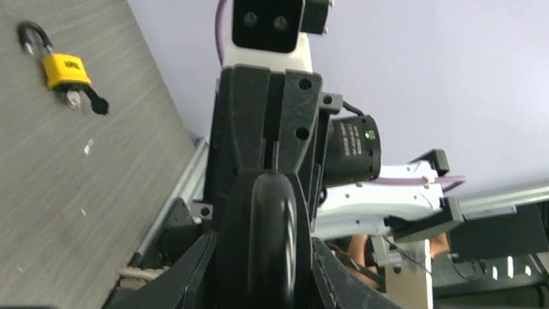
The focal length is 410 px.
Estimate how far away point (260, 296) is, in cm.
9.9
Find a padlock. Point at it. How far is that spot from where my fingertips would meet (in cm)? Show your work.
Where the fingertips would meet: at (256, 240), depth ≈ 14.9 cm
Padlock: at (64, 67), depth ≈ 47.4 cm
Ahead = object depth − fingertip depth = 47.4 − 14.9 = 32.5 cm
Right of the fingertips ≈ -23.3 cm
Down from the fingertips ≈ -16.3 cm
Straight-line distance = √(ahead² + right² + down²) = √(32.5² + (-23.3)² + (-16.3)²) = 43.2 cm
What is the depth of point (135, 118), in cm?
64.0
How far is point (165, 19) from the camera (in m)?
0.738
